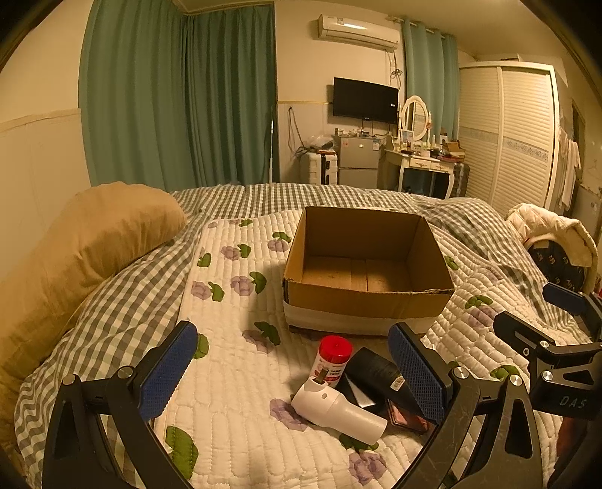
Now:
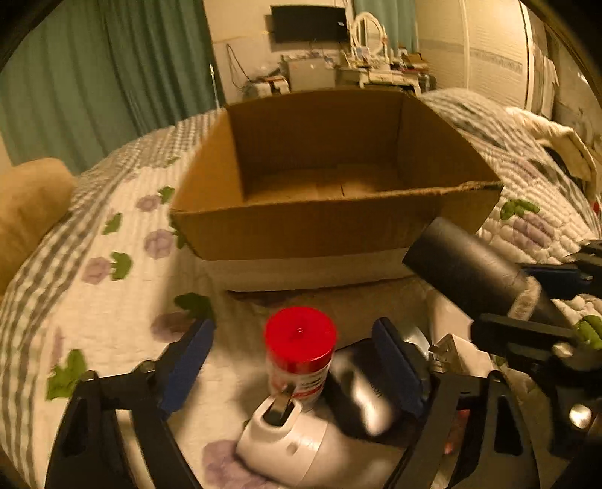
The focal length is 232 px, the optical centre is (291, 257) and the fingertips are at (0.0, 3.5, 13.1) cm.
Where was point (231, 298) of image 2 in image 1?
[289, 330]
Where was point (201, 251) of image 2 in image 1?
[290, 299]
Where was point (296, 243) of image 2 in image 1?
[338, 306]
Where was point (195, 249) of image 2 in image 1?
[288, 298]
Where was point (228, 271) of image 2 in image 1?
[296, 313]
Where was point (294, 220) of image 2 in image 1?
[341, 296]
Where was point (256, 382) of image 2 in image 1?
[299, 377]
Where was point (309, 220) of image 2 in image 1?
[346, 297]
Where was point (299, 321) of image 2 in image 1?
[335, 341]
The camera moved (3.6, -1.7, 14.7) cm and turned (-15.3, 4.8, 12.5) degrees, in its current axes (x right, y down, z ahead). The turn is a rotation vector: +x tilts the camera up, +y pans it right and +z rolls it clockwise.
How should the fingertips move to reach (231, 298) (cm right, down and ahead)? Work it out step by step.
Same point in image 1: (289, 330)
Lens distortion: small
Corrected for the turn = (289, 330) rotated by (15.3, -4.8, -12.5) degrees = (279, 267)
Disparity in x = 279 - 231 = 48 px
Pixels from centre = 279 - 291 = -12 px
Depth = (focal length * move right - pixels from centre * move ahead) / disparity = (232 * 3.6 - (-12) * 14.7) / 48 = (835.2 - (-176.4)) / 48 = 1011.6 / 48 = 21.1 cm
Right of the camera ≈ -5.7 cm
Down from the camera ≈ 3.8 cm
Offset = (right, down, depth) - fingertips = (-5.7, 3.8, 21.1) - (0.0, 3.5, 13.1) = (-5.7, 0.3, 8.0) cm
Would closing now pinch that exact spot? no
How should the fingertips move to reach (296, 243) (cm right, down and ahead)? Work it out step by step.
Same point in image 1: (338, 306)
Lens distortion: too large to triangulate
Depth ≈ 13.2 cm
Right of the camera = (x - centre x) * depth / focal length = (296 - 291) * 13.2 / 232 = 0.3 cm
Down from the camera = (y - centre y) * depth / focal length = (243 - 257) * 13.2 / 232 = -0.8 cm
Offset = (right, down, depth) - fingertips = (0.3, -0.8, 13.2) - (0.0, 3.5, 13.1) = (0.3, -4.3, 0.1) cm
Would closing now pinch that exact spot? no
